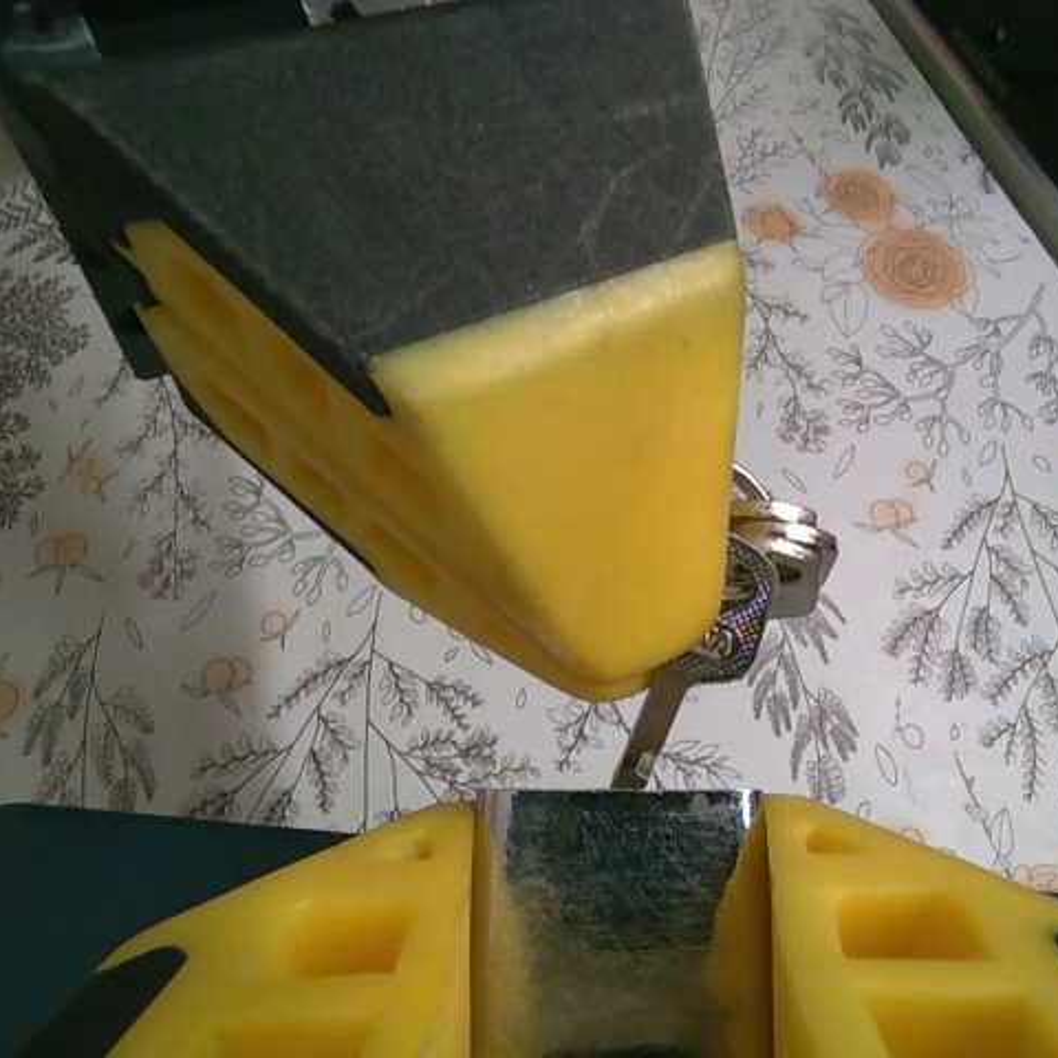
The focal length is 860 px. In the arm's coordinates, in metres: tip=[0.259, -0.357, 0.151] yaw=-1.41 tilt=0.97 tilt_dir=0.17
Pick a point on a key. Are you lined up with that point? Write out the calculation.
Key: pixel (649, 732)
Going straight down, the gripper lands at: (619, 844)
Offset right in the picture ≈ 0.003 m
Offset up in the picture ≈ 0.013 m
Picture right, in the arm's axes = (cos(yaw), sin(yaw)) = (cos(-1.41), sin(-1.41)) = (0.160, -0.987)
Picture up, in the arm's axes = (-sin(yaw), cos(yaw)) = (0.987, 0.160)
Move = offset right × picture right + offset up × picture up = 0.003 × (0.160, -0.987) + 0.013 × (0.987, 0.160) = (0.013, -0.001) m
Goal = tip + move = (0.259, -0.357) + (0.013, -0.001) = (0.272, -0.358) m
Distance to move = √(0.013² + (-0.001)²) = 0.013 m
Lined up (within 0.02 m)? 0.013 < 0.02, so yes
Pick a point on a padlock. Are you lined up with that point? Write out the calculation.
Padlock: pixel (607, 909)
Going straight down, the gripper lands at: (619, 844)
Offset right in the picture ≈ -0.001 m
Offset up in the picture ≈ -0.008 m
Picture right, in the arm's axes = (cos(yaw), sin(yaw)) = (cos(-1.41), sin(-1.41)) = (0.160, -0.987)
Picture up, in the arm's axes = (-sin(yaw), cos(yaw)) = (0.987, 0.160)
Move = offset right × picture right + offset up × picture up = -0.001 × (0.160, -0.987) + (-0.008) × (0.987, 0.160) = (-0.008, 0.000) m
Goal = tip + move = (0.259, -0.357) + (-0.008, 0.000) = (0.251, -0.357) m
Distance to move = √((-0.008)² + 0.000²) = 0.008 m
Lined up (within 0.02 m)? 0.008 < 0.02, so yes
